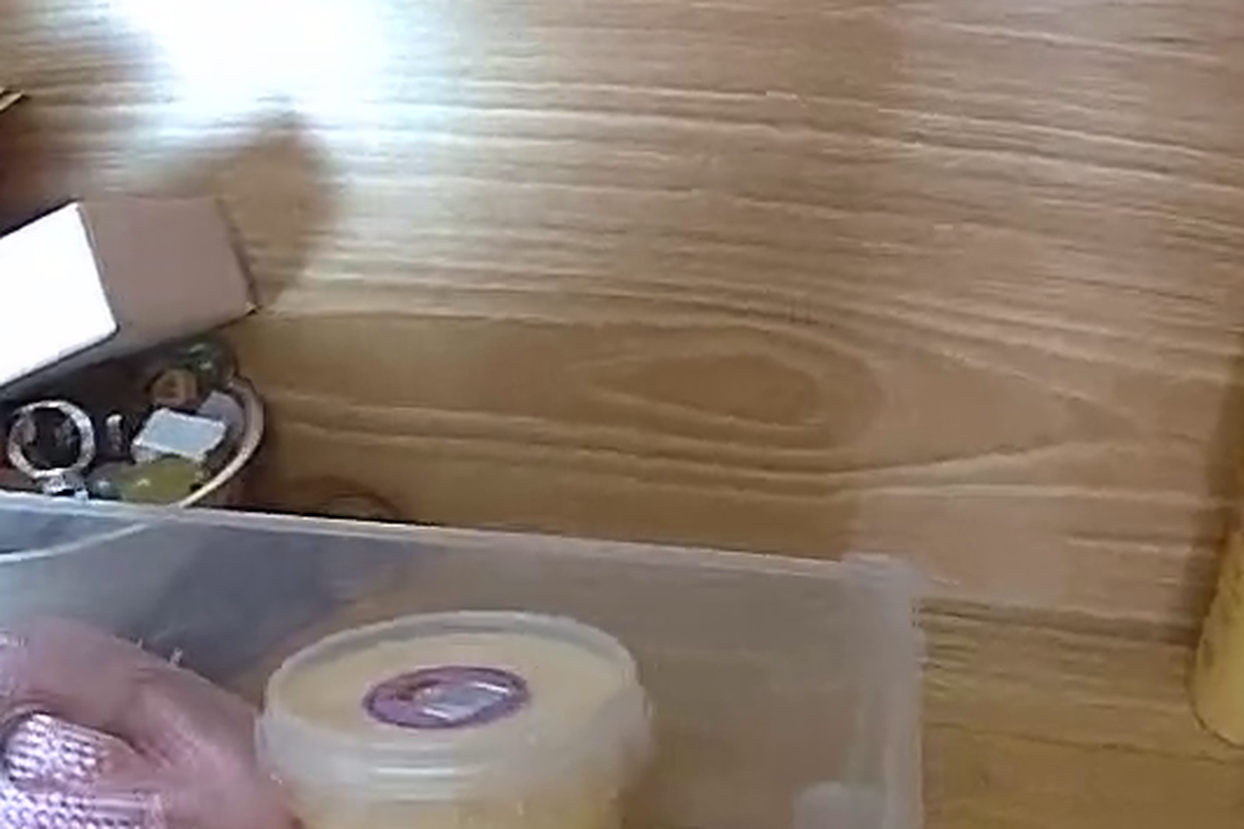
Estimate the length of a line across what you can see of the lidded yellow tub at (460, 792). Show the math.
Real size ≈ 5.5 cm
Opposite edges: (299, 819), (629, 801)
Size in the image = √((629 - 299)² + (819 - 801)²) = 330 px
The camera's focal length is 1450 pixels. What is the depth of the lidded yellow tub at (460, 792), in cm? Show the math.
Depth = focal length · real size / size in the image = 1450 · 5.5 / 330 = 24.2 cm
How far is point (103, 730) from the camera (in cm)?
23.1
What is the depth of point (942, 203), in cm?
33.6
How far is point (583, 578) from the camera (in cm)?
29.0
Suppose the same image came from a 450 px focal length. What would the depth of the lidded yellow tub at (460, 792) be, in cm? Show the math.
Depth = focal length · real size / size in the image = 450 · 5.5 / 330 = 7.5 cm
